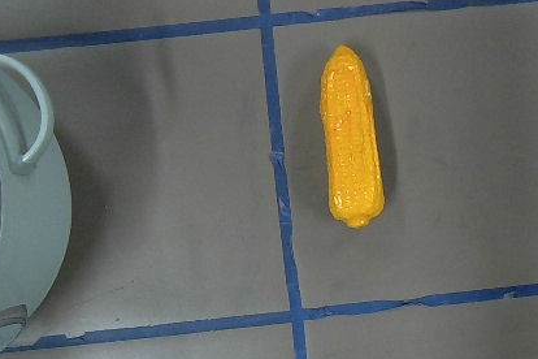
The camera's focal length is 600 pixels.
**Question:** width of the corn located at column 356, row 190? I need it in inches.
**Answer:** about 1.5 in

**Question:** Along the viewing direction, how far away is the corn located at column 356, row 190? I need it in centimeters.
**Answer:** about 45.2 cm

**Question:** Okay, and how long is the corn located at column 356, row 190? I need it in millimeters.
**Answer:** about 139 mm

